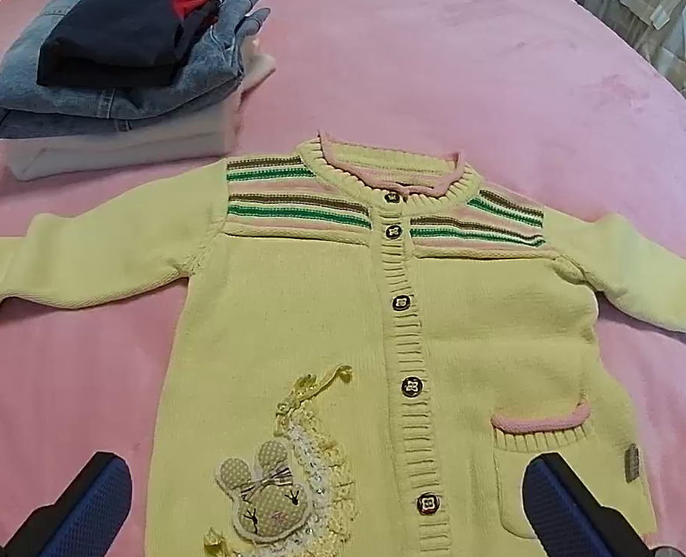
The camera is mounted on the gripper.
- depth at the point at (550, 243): 37.0 cm
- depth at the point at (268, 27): 65.7 cm
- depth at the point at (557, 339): 31.3 cm
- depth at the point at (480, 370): 29.2 cm
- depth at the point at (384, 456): 25.5 cm
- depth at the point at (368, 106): 50.5 cm
